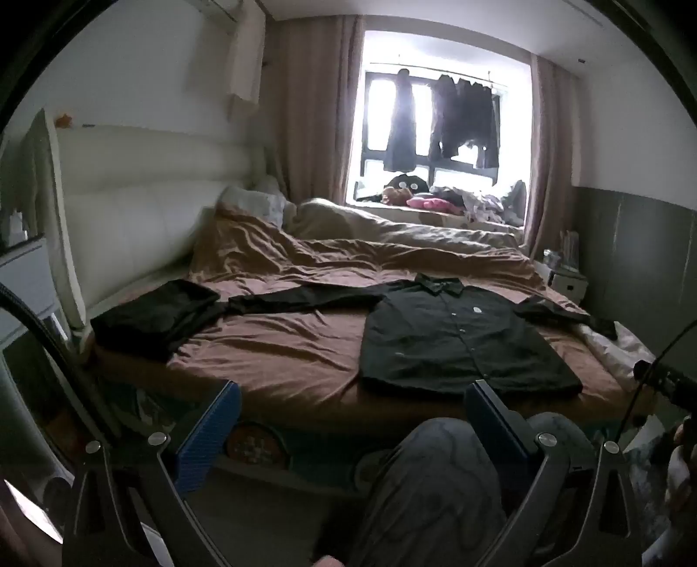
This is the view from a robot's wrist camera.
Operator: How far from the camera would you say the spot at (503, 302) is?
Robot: About 0.815 metres.
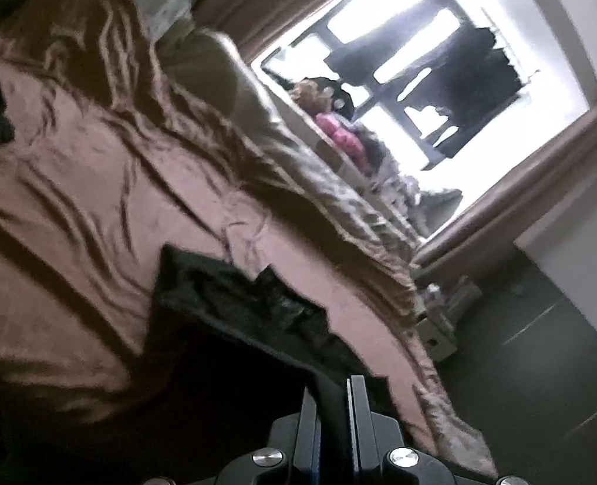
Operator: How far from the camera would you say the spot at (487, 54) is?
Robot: About 1.917 metres.
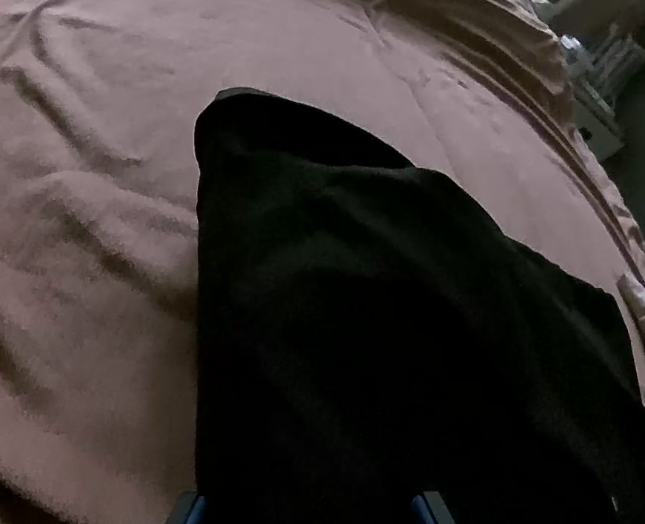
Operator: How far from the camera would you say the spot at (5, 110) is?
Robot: About 0.177 metres.
